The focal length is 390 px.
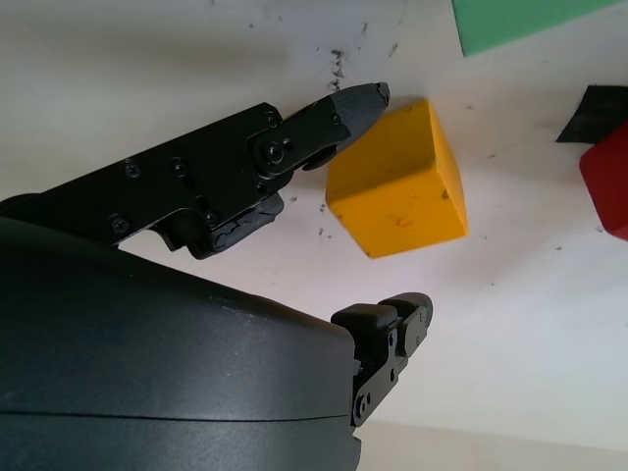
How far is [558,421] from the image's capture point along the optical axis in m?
0.523

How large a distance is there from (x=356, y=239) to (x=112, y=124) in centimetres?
14.0

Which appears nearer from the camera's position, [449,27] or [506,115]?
[449,27]

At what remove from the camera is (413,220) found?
168 mm

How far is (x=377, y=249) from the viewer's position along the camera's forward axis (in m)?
0.189

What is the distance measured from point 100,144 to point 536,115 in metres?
0.222

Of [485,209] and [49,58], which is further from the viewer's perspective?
[485,209]

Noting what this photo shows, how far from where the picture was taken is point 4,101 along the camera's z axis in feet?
0.633

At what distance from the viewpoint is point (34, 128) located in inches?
8.10

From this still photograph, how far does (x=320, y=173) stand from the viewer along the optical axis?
21.3 centimetres

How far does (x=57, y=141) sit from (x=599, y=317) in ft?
1.284

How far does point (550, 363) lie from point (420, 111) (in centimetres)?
33.4

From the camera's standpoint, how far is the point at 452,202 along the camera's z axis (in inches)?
6.17

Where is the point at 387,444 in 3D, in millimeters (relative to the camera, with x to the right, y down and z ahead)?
(123, 399, 731)

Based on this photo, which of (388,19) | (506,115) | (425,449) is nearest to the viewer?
(388,19)

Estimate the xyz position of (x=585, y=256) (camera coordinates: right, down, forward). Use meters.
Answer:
(0.167, 0.013, 0.242)

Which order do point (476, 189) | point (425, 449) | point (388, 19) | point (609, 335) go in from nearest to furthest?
point (388, 19), point (476, 189), point (609, 335), point (425, 449)

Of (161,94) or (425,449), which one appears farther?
(425,449)

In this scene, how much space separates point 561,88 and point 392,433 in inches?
28.31

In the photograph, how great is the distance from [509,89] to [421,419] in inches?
22.64

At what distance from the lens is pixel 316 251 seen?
277 millimetres

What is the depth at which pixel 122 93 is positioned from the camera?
0.184 m

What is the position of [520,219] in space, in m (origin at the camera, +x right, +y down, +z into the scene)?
(0.116, -0.010, 0.224)
